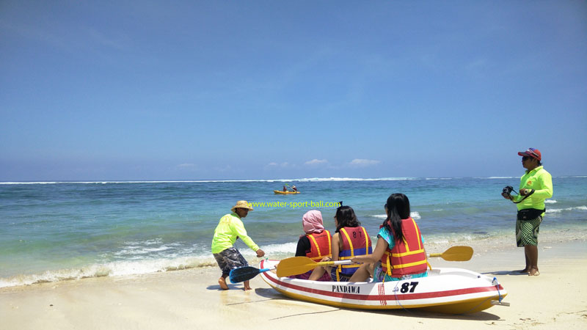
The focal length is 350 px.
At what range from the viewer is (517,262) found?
746 centimetres

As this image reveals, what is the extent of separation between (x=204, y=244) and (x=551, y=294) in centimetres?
834

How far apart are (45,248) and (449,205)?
20.3 metres

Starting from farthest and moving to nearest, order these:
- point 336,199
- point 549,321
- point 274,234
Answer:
point 336,199, point 274,234, point 549,321

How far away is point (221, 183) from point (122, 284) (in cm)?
6472

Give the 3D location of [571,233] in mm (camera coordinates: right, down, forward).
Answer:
(9558, 2361, 11930)

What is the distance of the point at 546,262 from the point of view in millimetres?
7199

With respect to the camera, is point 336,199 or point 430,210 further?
point 336,199

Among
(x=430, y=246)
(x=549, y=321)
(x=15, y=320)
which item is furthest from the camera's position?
(x=430, y=246)

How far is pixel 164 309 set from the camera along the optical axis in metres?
4.92

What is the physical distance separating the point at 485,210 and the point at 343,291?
17830 mm

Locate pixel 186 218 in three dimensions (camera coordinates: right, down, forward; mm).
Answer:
(-4712, 2364, 15195)

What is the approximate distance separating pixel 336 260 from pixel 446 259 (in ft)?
5.26

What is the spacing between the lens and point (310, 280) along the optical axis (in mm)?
4969

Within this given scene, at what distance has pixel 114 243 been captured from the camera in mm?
10242

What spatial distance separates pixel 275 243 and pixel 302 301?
18.5 ft

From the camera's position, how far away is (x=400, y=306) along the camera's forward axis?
160 inches

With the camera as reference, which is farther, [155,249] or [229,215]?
[155,249]

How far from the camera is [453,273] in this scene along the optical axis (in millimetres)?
4371

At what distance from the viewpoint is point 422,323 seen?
3850 mm

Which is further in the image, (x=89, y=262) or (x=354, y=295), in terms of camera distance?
(x=89, y=262)

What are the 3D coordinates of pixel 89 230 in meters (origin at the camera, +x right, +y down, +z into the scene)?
(-7.03, 2.27, 11.97)

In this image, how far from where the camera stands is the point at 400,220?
3.90m
